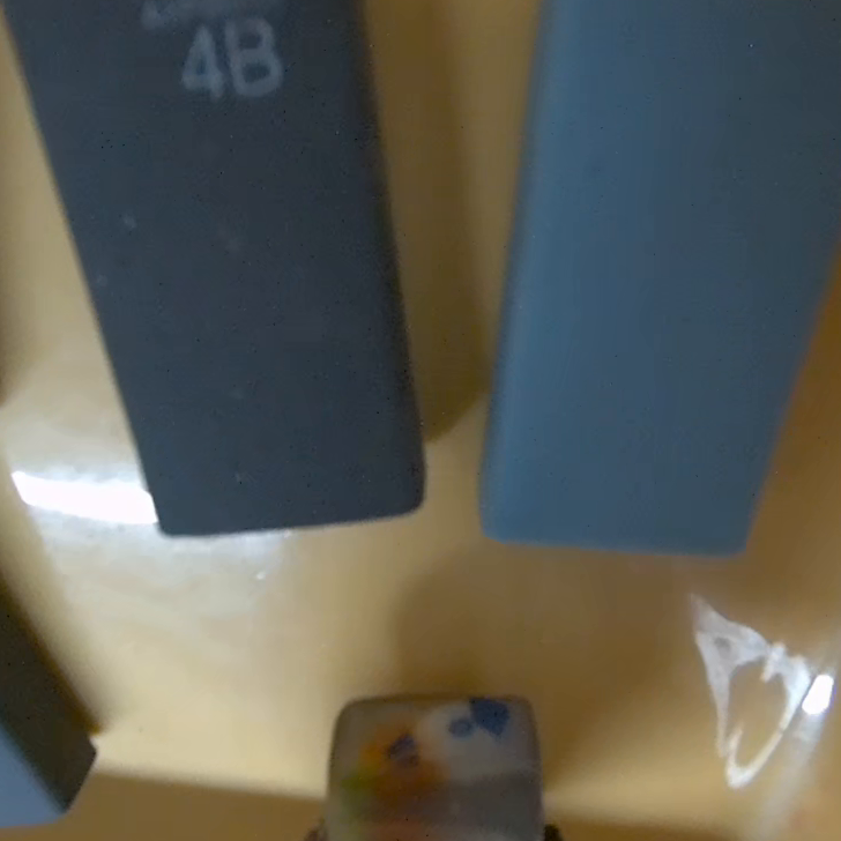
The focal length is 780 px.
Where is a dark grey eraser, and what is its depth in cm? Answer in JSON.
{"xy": [712, 77], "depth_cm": 5.2}
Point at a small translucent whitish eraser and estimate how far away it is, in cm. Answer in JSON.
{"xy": [434, 813], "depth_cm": 7.2}
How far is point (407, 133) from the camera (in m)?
0.063
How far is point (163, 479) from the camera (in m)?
0.069
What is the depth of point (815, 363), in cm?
7.1
